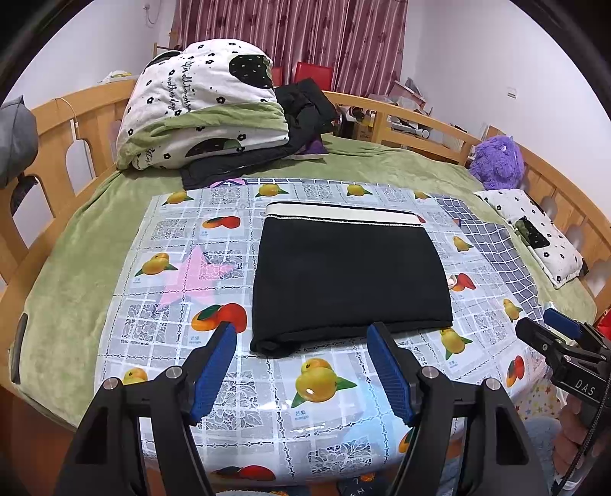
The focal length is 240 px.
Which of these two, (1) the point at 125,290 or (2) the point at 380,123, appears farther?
(2) the point at 380,123

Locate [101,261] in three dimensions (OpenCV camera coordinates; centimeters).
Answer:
(-42.4, -0.7, 36.3)

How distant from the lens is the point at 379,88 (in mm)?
1906

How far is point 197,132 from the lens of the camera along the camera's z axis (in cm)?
56.5

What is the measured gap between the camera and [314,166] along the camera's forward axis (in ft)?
2.55

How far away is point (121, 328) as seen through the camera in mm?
276

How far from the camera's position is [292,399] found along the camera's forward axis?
0.25 metres

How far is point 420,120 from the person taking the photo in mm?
984

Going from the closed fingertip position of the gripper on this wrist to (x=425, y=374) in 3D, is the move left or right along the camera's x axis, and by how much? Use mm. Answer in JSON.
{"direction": "right", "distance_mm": 45}

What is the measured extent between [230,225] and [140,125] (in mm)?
518

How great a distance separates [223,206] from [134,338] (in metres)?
0.36

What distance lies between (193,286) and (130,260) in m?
0.17

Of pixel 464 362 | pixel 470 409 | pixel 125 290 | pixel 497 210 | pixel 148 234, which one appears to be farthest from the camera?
pixel 497 210

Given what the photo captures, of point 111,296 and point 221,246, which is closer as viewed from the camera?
point 111,296

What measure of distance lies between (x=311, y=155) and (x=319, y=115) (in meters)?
0.17

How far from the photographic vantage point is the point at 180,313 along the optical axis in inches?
12.64

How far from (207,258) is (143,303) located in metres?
0.15

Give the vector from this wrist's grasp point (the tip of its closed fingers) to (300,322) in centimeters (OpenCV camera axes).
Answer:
(-0.1, 3.8, 16.3)

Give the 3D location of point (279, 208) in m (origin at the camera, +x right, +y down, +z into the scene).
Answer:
(-0.044, -0.112, 0.455)

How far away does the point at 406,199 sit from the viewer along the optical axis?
2.153ft

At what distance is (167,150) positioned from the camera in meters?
0.58

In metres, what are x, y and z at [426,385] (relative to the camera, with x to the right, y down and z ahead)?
(0.043, 0.041, 0.065)

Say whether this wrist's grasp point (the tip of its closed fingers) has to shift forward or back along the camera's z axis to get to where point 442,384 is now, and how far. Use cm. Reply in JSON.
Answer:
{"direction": "back", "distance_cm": 6.7}

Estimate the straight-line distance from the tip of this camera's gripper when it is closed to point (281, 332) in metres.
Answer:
0.16

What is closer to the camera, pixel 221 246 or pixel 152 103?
pixel 221 246

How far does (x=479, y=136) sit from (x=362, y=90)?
1.36m

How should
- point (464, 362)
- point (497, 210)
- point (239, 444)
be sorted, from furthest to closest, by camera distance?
point (497, 210)
point (464, 362)
point (239, 444)
